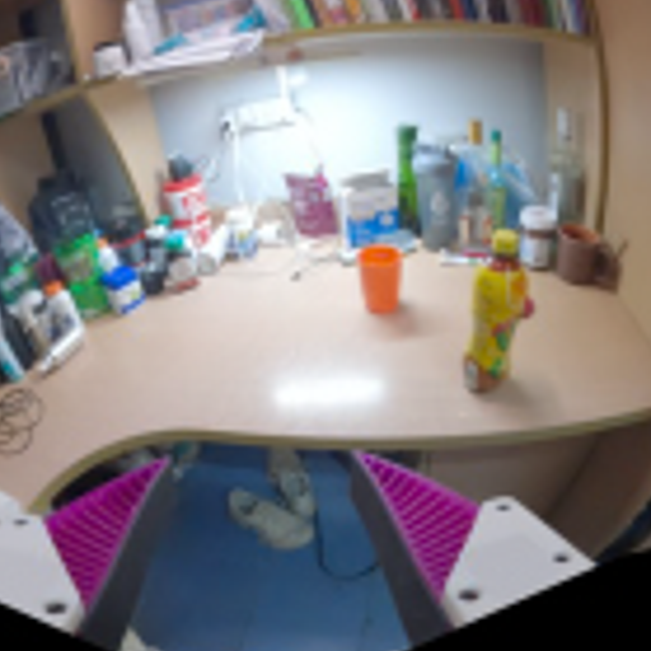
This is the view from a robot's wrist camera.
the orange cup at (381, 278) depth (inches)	25.6
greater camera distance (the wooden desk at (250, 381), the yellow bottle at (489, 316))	wooden desk
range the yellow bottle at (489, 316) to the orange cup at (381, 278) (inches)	9.3
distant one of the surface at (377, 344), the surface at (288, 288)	surface at (288, 288)
